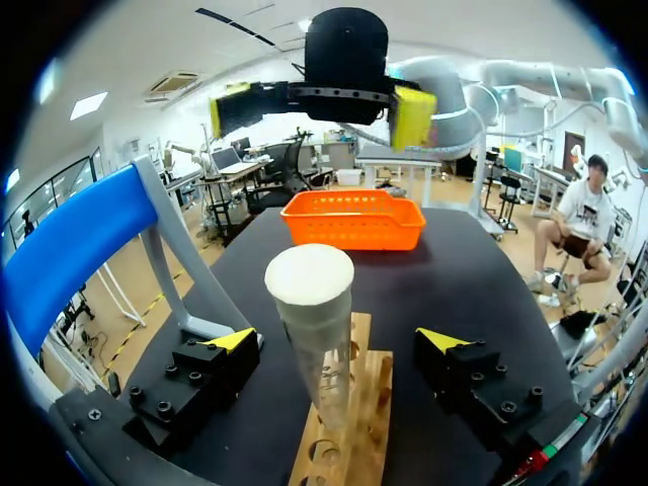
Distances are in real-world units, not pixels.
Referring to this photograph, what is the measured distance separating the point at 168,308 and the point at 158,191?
178.6 centimetres

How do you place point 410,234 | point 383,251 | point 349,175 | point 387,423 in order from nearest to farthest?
point 387,423
point 410,234
point 383,251
point 349,175

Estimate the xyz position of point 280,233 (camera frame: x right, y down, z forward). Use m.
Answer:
(-0.138, -0.052, 0.547)

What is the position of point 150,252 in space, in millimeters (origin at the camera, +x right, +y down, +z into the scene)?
(-229, -1, 195)

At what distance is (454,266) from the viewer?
38.1 centimetres

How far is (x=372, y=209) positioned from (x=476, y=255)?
0.914ft

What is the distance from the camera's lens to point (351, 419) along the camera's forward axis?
0.168 meters

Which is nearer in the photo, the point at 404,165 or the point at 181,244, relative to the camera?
the point at 181,244

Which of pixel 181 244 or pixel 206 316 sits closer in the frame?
pixel 181 244

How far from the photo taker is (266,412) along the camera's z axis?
18.8cm

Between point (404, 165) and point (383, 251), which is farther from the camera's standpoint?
point (404, 165)

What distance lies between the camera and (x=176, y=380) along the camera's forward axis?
48 millimetres

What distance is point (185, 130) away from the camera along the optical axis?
148.55 inches

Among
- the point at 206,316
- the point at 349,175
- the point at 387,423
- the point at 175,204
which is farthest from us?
the point at 349,175

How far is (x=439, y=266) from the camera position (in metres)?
0.385

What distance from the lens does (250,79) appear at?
3303mm

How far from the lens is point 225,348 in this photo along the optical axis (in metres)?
0.071

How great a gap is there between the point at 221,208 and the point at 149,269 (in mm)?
1211

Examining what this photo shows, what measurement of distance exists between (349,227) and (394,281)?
135 millimetres

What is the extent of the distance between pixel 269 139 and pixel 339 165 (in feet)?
8.356

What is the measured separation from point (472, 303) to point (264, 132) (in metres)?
5.852

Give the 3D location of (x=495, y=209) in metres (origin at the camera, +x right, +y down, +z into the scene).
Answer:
(2.422, -0.665, 2.517)

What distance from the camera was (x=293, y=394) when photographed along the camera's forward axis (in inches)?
8.26
